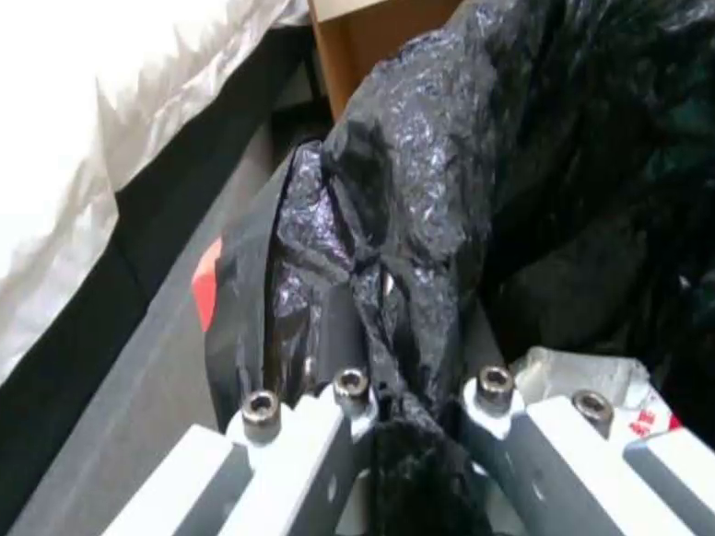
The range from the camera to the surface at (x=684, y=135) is 17.7 cm.
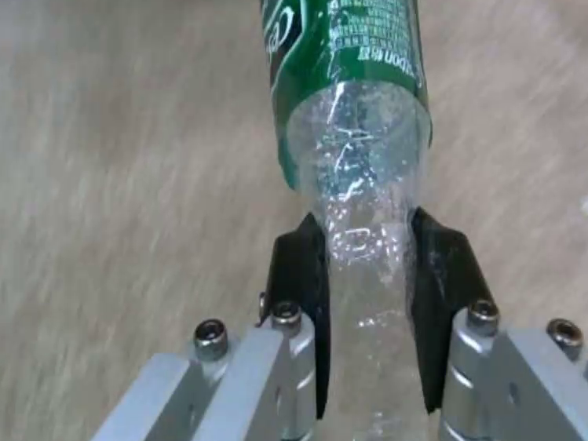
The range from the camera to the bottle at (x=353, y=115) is 11.6 cm.
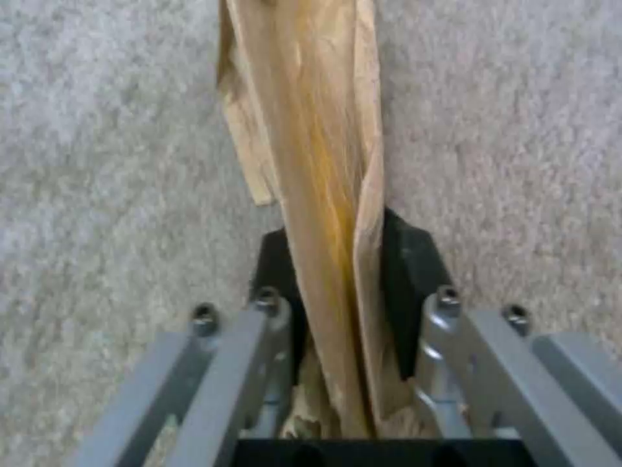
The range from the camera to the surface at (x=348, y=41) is 13.9 cm.
